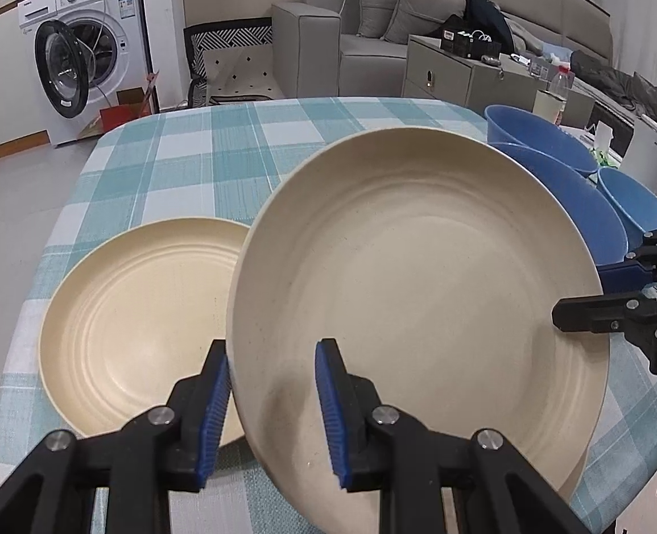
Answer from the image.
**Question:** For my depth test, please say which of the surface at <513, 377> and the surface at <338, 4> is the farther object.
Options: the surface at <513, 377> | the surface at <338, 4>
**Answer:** the surface at <338, 4>

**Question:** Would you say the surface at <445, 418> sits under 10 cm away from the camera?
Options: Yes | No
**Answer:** No

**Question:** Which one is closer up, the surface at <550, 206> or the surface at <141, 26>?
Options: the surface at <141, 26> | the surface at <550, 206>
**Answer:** the surface at <550, 206>

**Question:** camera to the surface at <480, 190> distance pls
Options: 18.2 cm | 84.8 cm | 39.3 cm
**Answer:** 18.2 cm

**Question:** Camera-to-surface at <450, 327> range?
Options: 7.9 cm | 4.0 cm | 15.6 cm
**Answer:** 15.6 cm

